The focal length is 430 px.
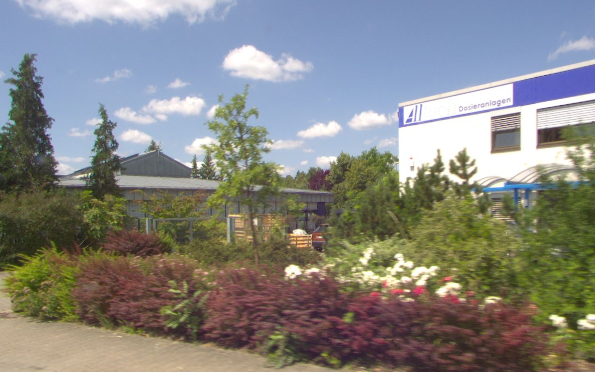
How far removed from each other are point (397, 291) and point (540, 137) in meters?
12.7

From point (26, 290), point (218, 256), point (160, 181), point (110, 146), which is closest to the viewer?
point (26, 290)

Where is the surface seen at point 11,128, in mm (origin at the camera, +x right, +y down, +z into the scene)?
(-12150, -2307, 18841)

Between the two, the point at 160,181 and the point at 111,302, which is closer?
the point at 111,302

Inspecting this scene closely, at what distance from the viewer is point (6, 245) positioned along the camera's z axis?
14.6 metres

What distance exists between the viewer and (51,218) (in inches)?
611

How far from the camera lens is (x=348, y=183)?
140 ft

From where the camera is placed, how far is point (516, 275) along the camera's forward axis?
5.65m

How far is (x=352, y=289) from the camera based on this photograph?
14.5 feet

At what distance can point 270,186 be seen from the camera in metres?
7.80

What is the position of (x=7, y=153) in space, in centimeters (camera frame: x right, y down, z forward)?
(-1202, -128, 1829)

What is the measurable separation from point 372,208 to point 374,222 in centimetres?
32

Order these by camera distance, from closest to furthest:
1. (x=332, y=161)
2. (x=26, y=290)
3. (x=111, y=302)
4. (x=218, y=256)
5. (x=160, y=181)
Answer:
(x=111, y=302) < (x=26, y=290) < (x=218, y=256) < (x=160, y=181) < (x=332, y=161)

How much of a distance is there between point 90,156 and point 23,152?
10.6 feet

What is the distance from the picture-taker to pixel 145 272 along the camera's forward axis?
6.60 metres

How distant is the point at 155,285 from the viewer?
561 cm

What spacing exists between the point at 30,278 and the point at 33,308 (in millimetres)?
539

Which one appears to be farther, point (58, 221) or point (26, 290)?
point (58, 221)

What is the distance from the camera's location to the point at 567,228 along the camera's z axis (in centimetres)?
635

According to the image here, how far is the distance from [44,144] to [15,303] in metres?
14.0

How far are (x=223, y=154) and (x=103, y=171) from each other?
48.5 feet

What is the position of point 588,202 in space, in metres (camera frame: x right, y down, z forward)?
(3.72, 0.21, 5.42)

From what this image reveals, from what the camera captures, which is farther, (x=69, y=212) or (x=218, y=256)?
(x=69, y=212)
